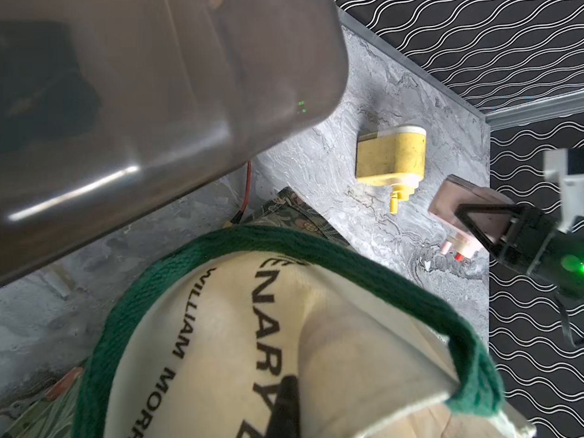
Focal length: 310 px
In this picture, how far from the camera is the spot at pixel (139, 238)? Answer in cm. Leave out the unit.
25.9
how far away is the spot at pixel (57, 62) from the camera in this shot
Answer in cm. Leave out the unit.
6.4
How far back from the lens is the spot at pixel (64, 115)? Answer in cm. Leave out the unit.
6.5
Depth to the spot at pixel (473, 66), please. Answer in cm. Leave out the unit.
56.3
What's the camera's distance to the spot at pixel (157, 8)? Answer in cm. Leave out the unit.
7.3
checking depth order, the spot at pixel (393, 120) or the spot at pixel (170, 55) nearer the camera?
spot at pixel (170, 55)
